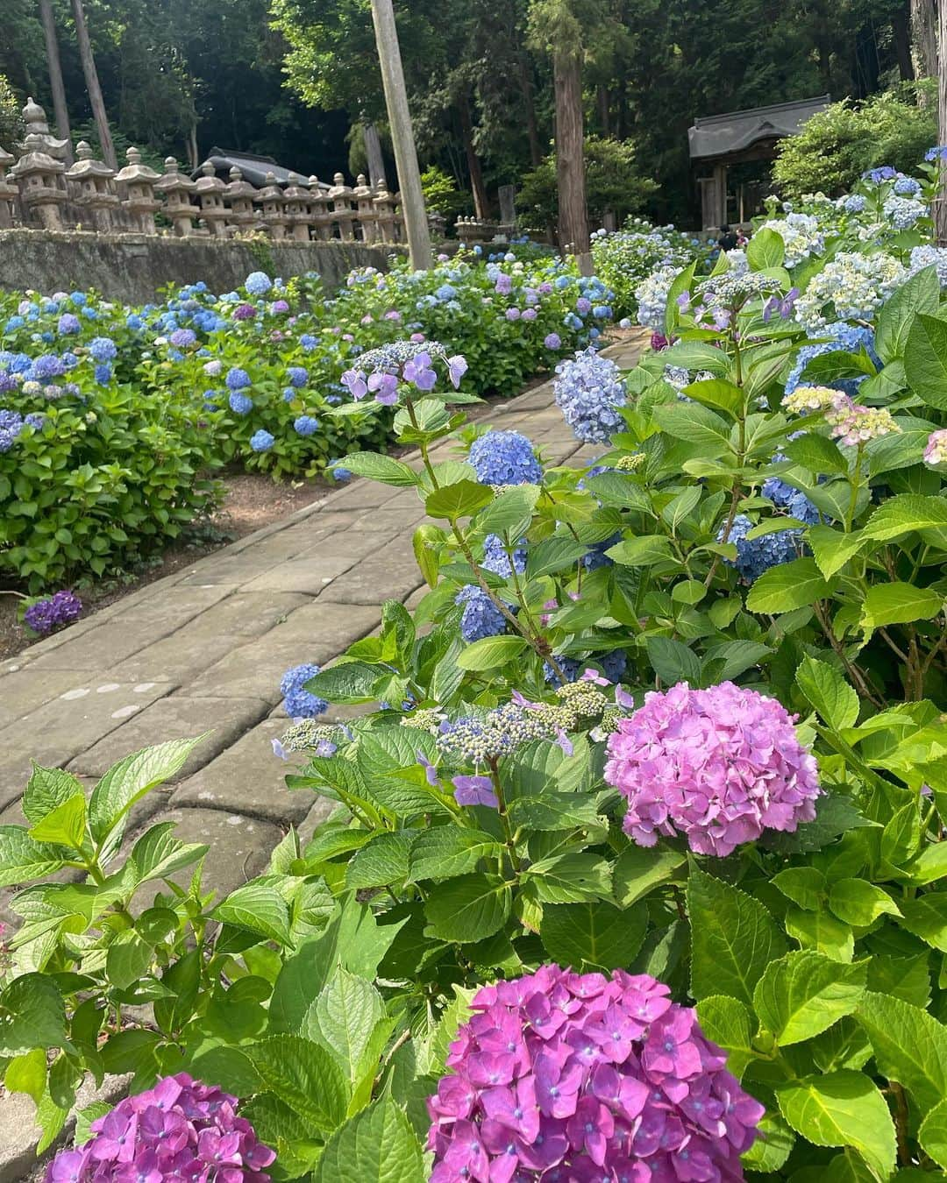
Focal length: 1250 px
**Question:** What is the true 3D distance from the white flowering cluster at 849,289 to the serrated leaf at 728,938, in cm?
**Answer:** Estimated: 115.5 cm.

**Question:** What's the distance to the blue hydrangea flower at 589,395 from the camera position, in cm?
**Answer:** 184.0 cm from the camera.

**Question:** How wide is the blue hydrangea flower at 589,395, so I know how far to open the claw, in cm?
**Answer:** I'd say 13.7 cm.

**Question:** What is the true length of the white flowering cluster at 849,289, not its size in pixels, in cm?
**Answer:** I'd put the white flowering cluster at 849,289 at 18.0 cm.

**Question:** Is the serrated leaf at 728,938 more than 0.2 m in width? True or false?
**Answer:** false

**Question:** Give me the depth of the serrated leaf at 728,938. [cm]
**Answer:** Looks like 109.5 cm.

